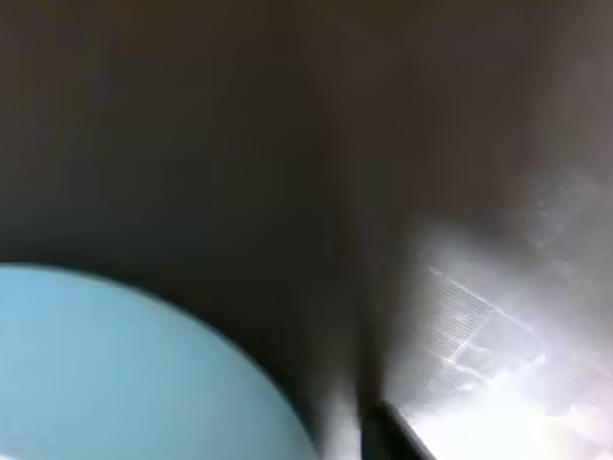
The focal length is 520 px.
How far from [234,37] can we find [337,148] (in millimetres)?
20

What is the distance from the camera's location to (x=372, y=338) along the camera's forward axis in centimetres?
8.7

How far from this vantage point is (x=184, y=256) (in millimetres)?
82

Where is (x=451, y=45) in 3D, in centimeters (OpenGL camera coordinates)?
(1.9, 2.4, -6.8)

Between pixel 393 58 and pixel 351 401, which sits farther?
pixel 351 401

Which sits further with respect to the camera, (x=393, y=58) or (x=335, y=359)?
(x=335, y=359)

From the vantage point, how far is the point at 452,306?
0.083 metres

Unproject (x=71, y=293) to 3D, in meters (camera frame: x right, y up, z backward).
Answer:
(-0.034, -0.009, -0.076)

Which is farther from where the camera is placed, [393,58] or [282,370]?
[282,370]

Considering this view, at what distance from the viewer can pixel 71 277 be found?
3.22 inches

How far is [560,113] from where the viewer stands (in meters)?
0.070

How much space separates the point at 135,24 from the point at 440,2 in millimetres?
39

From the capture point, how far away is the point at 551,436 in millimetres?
94

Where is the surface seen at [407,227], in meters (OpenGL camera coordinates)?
(0.015, 0.000, -0.078)

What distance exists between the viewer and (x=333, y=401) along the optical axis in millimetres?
93

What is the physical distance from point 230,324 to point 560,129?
58 mm

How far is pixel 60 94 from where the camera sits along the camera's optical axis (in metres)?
0.073

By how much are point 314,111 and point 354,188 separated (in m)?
0.012

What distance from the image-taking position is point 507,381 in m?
0.089

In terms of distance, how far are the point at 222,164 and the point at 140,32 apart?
2.0 cm

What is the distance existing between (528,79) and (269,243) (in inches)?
1.69
